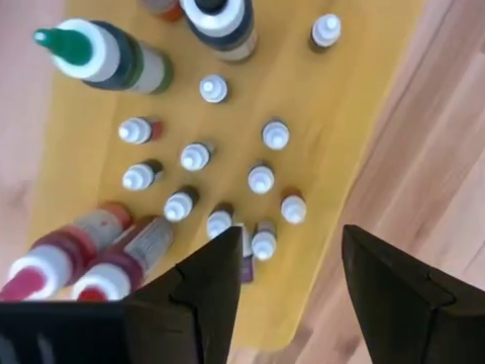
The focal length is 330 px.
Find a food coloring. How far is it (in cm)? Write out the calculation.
Location: (262, 179)
Edges: (261, 165), (261, 193)
Size in pixels = 193 - 165 = 28 px
True size ≈ 2.0 cm
Depth = focal length * true size / size in pixels = 330 * 2.0 / 28 = 23.6 cm
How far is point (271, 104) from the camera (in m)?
0.248
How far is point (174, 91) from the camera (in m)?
0.247
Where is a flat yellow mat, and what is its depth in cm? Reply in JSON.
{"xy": [354, 111], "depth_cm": 24.7}
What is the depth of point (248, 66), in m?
0.241
